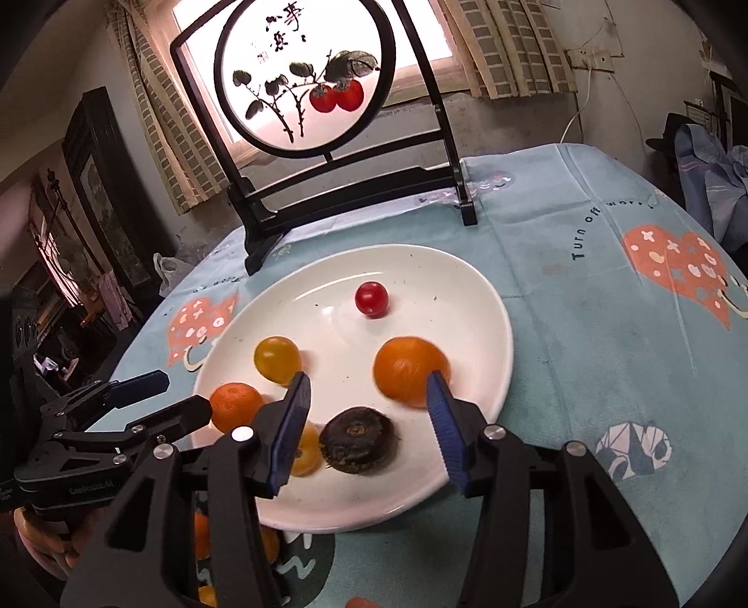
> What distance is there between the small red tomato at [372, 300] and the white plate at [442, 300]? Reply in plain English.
Around 58 mm.
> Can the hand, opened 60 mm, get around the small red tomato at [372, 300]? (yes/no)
Yes.
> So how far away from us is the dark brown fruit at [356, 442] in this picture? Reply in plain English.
143 mm.
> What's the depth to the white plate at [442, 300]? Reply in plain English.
Close to 231 mm.
